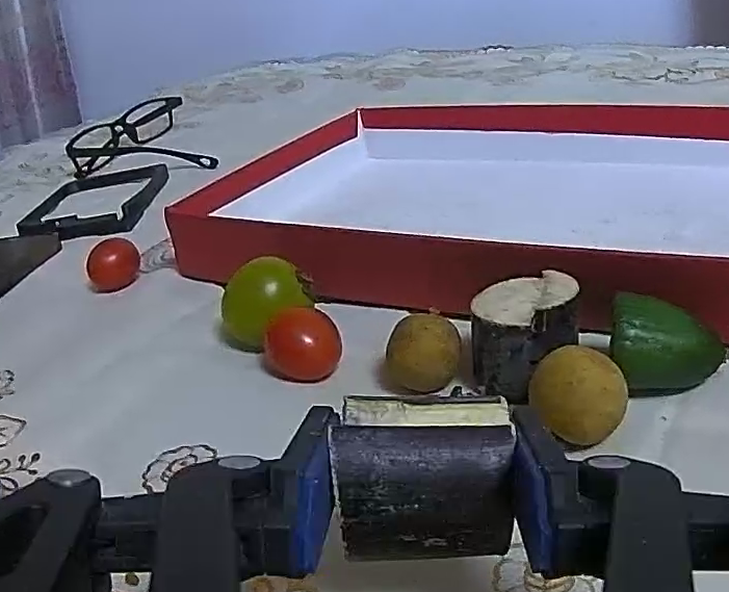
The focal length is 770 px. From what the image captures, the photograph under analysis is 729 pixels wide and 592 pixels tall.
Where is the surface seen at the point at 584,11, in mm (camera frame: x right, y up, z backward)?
(314, 406, -1032)

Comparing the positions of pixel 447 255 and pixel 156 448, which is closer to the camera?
pixel 156 448

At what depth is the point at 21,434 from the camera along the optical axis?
0.265 meters

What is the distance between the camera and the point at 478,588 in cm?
17.4

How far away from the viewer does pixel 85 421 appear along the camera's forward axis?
0.269m

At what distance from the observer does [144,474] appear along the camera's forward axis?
0.779 ft

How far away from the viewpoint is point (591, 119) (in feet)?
1.382

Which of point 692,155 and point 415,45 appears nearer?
point 692,155

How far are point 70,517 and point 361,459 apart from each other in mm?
53

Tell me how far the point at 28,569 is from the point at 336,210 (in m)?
0.360

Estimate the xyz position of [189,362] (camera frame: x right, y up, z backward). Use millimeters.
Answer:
(-68, -26, -298)

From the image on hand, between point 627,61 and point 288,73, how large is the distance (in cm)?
39.9

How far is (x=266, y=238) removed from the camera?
0.328 metres

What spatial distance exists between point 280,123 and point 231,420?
17.18 inches

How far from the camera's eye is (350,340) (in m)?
0.295

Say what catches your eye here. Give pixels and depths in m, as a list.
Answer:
- empty red tray [535, 263]: 0.261 m
- green tomato [261, 297]: 0.287 m
- sugarcane stub [523, 323]: 0.229 m

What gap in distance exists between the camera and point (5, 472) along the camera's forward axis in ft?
0.799
